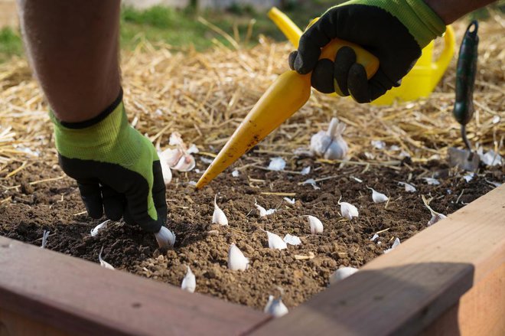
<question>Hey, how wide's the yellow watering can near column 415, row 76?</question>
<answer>164mm.</answer>
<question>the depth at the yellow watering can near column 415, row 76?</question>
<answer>1680mm.</answer>
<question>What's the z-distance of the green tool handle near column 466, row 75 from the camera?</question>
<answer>1362mm.</answer>
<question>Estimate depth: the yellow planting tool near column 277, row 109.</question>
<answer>1117mm.</answer>
